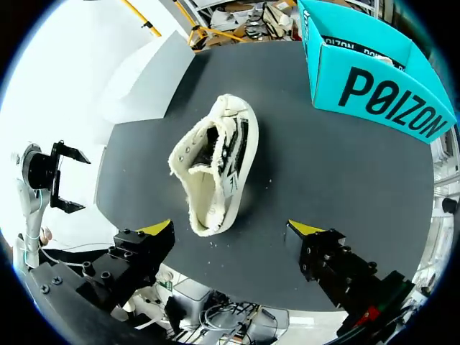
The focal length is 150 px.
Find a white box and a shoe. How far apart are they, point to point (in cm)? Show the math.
White box: pixel (146, 75), depth ≈ 29.5 cm
Shoe: pixel (215, 164), depth ≈ 18.6 cm
Offset in the image plane ≈ 31.3 cm
Depth offset = 29.5 − 18.6 = 10.9 cm
Total distance = √(offset in the image plane² + depth offset²) = √(31.3² + 10.9²) = 33.1 cm
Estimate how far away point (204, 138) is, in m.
0.246
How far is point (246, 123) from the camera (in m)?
0.249
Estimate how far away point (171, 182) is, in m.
0.333
